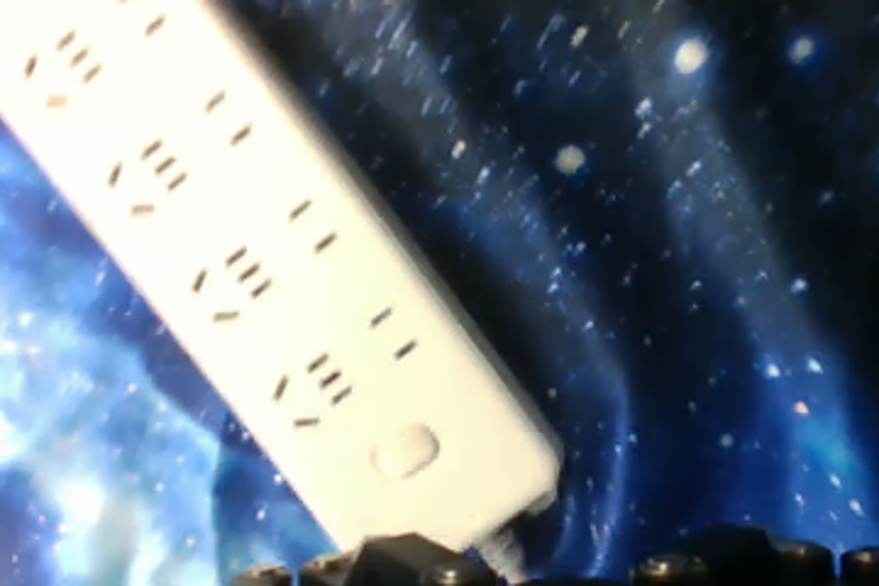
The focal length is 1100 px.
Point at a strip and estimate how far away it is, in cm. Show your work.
Pixel: (235, 220)
Edges: (167, 326), (358, 174)
Size in the image = √((358 - 167)² + (326 - 174)²) = 244 px
Physical size ≈ 7.7 cm
Depth = focal length · physical size / size in the image = 1100 · 7.7 / 244 = 34.7 cm
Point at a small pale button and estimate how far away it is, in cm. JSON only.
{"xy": [406, 452], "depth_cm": 34.7}
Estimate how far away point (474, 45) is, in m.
0.362
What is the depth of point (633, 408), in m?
0.369
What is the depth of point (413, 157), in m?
0.366
